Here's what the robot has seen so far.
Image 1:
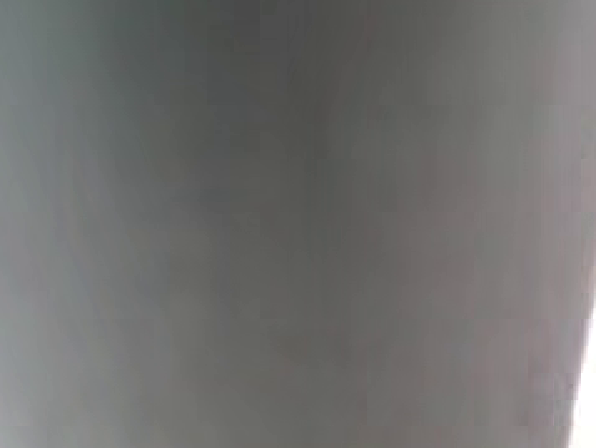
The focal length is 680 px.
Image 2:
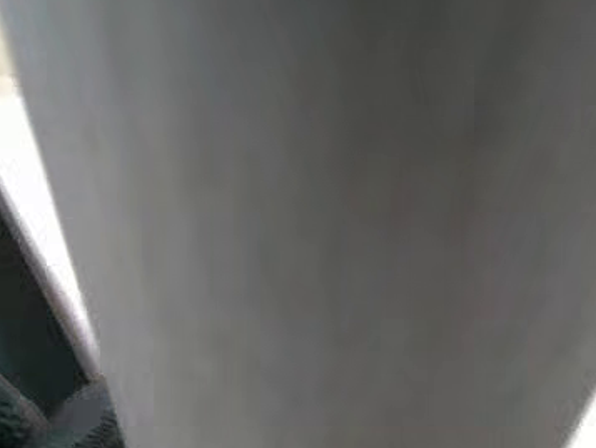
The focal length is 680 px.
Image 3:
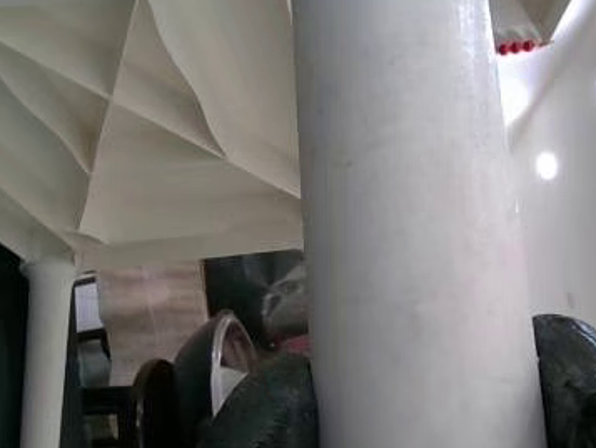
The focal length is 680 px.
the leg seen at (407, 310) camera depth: 7.9 cm
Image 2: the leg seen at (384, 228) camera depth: 4.2 cm
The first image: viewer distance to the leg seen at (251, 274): 6.6 cm
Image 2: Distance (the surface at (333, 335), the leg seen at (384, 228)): 1.0 cm
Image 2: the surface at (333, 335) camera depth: 4.7 cm
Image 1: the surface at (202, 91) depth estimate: 6.1 cm
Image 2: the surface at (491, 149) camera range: 3.9 cm
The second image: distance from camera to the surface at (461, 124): 3.9 cm
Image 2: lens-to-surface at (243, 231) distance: 4.5 cm
